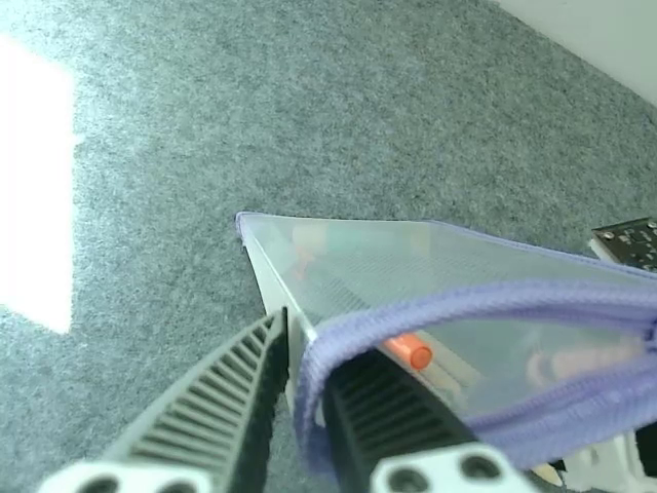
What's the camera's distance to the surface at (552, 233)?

36.1cm

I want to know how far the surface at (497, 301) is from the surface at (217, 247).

21.2cm

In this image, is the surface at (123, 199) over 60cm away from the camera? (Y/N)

N

